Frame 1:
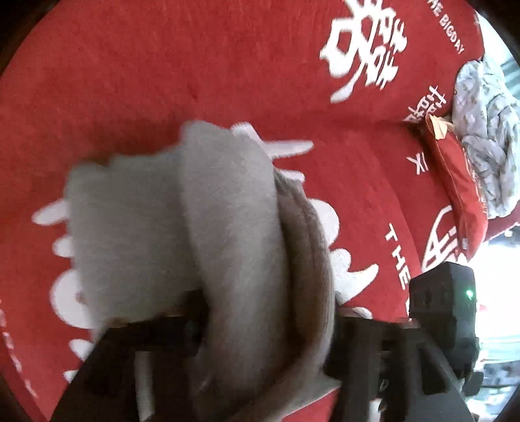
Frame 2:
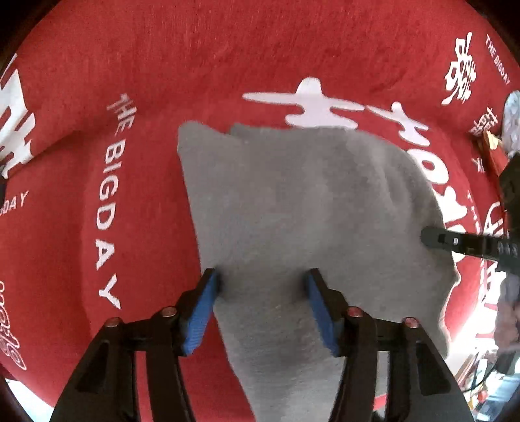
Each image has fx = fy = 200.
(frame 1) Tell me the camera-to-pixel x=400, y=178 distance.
339 mm
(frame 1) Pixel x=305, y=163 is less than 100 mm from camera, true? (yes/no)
No
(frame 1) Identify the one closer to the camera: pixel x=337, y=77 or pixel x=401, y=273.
Pixel x=337, y=77
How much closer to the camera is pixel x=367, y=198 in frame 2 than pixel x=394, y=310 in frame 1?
78 mm
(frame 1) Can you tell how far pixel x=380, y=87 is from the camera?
206 mm
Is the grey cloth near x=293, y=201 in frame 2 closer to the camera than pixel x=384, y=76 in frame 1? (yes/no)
Yes
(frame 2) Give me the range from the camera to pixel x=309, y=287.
115 mm
